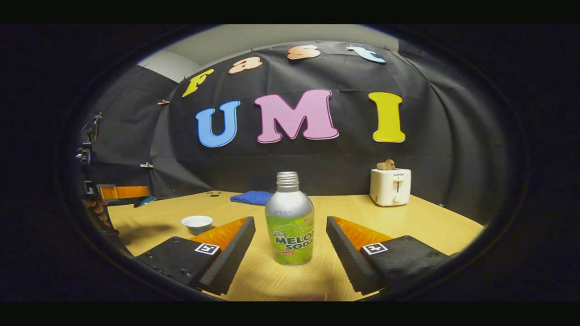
Operator: If you measured straight from the white toaster seen at x=390, y=186 to the spot at pixel x=293, y=178 with a ruler, what would you get? In inches, please. Roughly is fine.
Robot: About 16 inches
Operator: Need the closer of the white toaster seen at x=390, y=186 and the spot at pixel x=369, y=125 to the camera.
Robot: The white toaster seen at x=390, y=186
Operator: how far is the spot at pixel x=338, y=240 from the spot at pixel x=369, y=125 in real life
In inches, please. Roughly is fine.
Robot: About 22 inches
Operator: Guess how far the spot at pixel x=263, y=108 is from the lens. In inches, please. Roughly is fine.
Robot: About 22 inches
Operator: Kindly provide the distance between the spot at pixel x=373, y=128 and the spot at pixel x=263, y=108. In inches, please. Roughly is fine.
Robot: About 20 inches
Operator: How far does the spot at pixel x=248, y=90 lie from the point of view of this shot? In inches, please. Roughly is fine.
Robot: About 21 inches
Operator: Of the spot at pixel x=338, y=240 and the spot at pixel x=368, y=217, which has the smaller depth?
Robot: The spot at pixel x=338, y=240
Operator: What's the z-distance of the spot at pixel x=293, y=178 from the camera? In inches, please. Roughly is fine.
Robot: About 7 inches
